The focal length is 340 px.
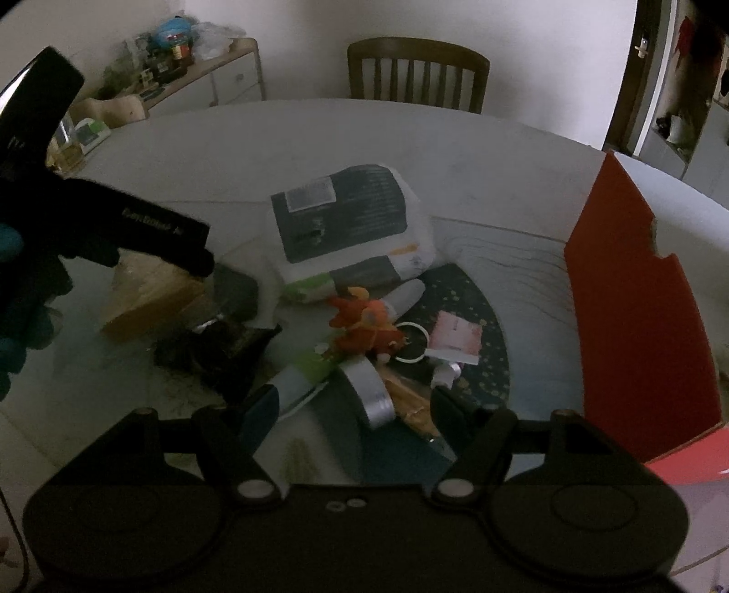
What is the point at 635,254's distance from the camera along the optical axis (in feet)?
0.484

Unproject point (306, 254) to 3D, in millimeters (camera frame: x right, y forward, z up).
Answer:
(-34, 220, 39)

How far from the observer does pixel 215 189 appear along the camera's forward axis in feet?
1.090

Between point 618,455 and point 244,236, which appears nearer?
point 618,455

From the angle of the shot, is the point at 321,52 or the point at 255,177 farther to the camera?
the point at 321,52

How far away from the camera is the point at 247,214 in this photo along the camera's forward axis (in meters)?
0.302

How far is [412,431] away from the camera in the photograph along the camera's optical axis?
0.180 m

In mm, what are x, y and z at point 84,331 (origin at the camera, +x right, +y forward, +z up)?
(-240, 226, -16)

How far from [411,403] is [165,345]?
0.170 m

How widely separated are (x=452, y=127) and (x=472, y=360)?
377 mm

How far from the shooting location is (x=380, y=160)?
0.351m

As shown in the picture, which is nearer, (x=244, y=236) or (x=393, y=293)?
(x=393, y=293)

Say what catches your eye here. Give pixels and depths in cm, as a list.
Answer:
- sideboard [184,81]: 64.9 cm
- white tube [301,379]: 18.6 cm
- red open box [638,310]: 14.0 cm
- orange plush toy [365,324]: 18.4 cm
- wooden chair [417,73]: 90.1 cm
- grey tape roll [369,392]: 15.7 cm

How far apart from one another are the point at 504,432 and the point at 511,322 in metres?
0.163

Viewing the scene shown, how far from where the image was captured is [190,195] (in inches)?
13.02

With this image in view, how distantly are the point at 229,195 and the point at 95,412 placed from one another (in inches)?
9.68

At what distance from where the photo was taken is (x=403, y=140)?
38.0 cm

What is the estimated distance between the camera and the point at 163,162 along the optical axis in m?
0.392
